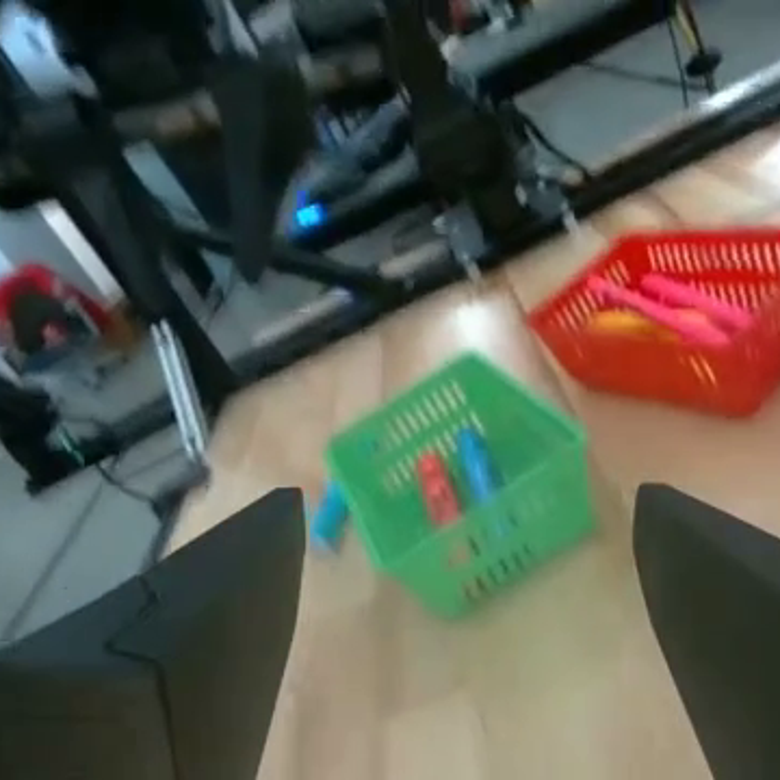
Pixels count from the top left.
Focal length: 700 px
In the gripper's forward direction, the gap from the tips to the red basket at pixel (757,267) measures 314 mm.
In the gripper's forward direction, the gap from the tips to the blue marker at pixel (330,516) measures 307 mm.
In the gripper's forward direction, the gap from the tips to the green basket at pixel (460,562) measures 179 mm.
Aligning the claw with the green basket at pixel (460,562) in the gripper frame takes 14 mm to the right and 129 mm down.
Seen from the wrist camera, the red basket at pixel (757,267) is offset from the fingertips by 194 mm to the right.
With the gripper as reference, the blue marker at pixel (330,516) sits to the left.
